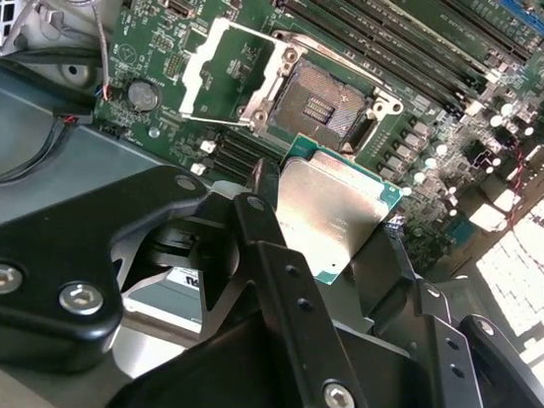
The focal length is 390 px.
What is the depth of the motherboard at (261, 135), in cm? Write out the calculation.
Real size ≈ 31.1 cm
Edges: (113, 135), (535, 135)
Apparent size = 535 - 113 = 422 px
Distance from the camera = focal length × real size / apparent size = 390 × 31.1 / 422 = 28.7 cm
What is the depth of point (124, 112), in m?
0.284
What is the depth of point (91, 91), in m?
0.291
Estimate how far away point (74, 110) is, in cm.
27.7
